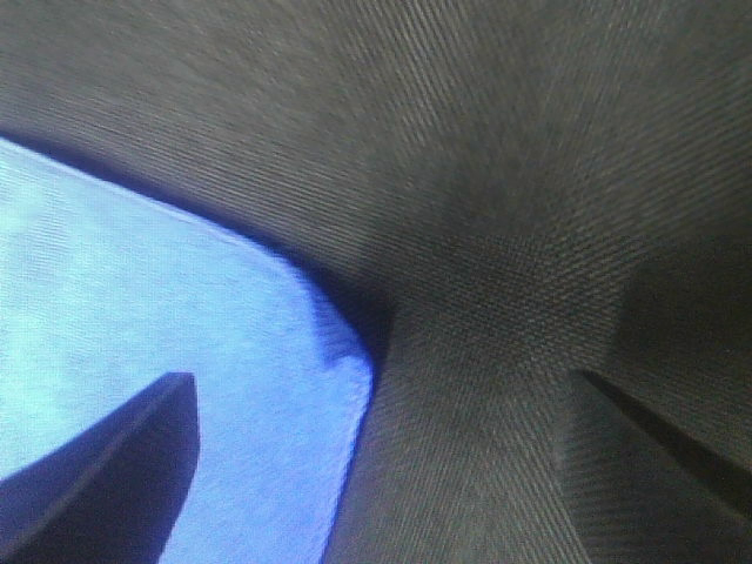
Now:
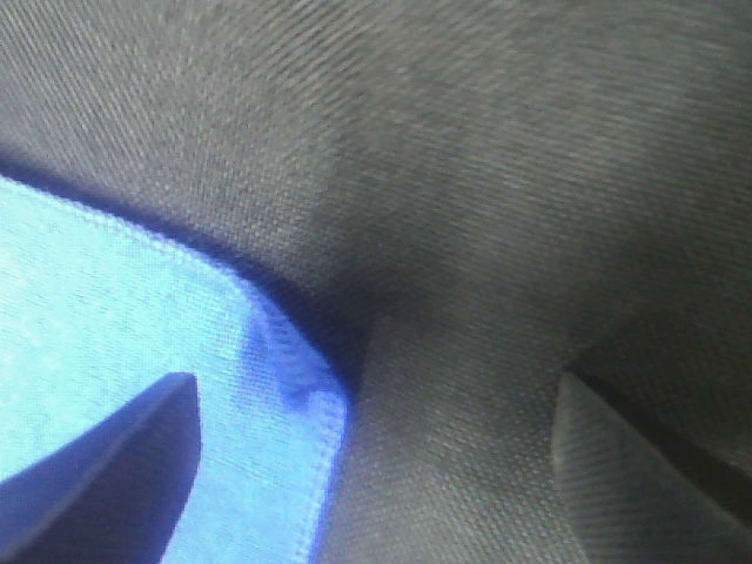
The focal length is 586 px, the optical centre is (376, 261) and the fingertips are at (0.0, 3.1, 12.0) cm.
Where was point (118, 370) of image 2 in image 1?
[184, 343]
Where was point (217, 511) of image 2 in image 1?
[259, 468]
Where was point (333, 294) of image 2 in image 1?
[366, 281]
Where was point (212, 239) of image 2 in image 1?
[269, 234]
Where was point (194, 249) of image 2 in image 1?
[254, 242]
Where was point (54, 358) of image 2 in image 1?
[134, 332]
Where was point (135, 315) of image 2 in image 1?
[204, 297]
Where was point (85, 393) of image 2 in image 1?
[154, 362]
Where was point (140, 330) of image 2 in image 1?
[204, 310]
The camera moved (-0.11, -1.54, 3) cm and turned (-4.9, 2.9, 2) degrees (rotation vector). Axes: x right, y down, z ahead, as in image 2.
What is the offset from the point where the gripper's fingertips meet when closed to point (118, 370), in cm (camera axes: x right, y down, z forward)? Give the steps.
In image 1: (184, 343)
Lens distortion: small
Corrected for the turn = (184, 343) rotated by (4.9, -2.9, -2) degrees = (155, 301)
Shift in y = 301 - 370 = -69 px
Pixels from centre = 301 - 261 = 40 px
Depth = (focal length * move down - pixels from centre * move ahead) / shift = (586 * (-1.54) - 40 * 3) / (-69) = (-902.44 - 120) / (-69) = -1022.44 / (-69) = 14.8 cm
Right of the camera = (x - centre x) * depth / focal length = (118 - 376) * 14.8 / 586 = -6.5 cm
Down from the camera = (y - centre y) * depth / focal length = (370 - 261) * 14.8 / 586 = 2.8 cm
Offset = (right, down, depth) - fingertips = (-6.5, 2.8, 14.8) - (0.0, 3.1, 12.0) = (-6.5, -0.3, 2.8) cm
Would closing now pinch that exact spot? no
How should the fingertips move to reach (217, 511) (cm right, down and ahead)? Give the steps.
In image 1: (259, 468)
Lens distortion: small
Corrected for the turn = (259, 468) rotated by (4.9, -2.9, -2) degrees = (238, 419)
Shift in y = 419 - 511 = -92 px
Pixels from centre = 419 - 261 = 158 px
Depth = (focal length * move down - pixels from centre * move ahead) / shift = (586 * (-1.54) - 158 * 3) / (-92) = (-902.44 - 474) / (-92) = -1376.44 / (-92) = 15.0 cm
Right of the camera = (x - centre x) * depth / focal length = (217 - 376) * 15.0 / 586 = -4.1 cm
Down from the camera = (y - centre y) * depth / focal length = (511 - 261) * 15.0 / 586 = 6.4 cm
Offset = (right, down, depth) - fingertips = (-4.1, 6.4, 15.0) - (0.0, 3.1, 12.0) = (-4.1, 3.3, 3.0) cm
Would closing now pinch that exact spot? no
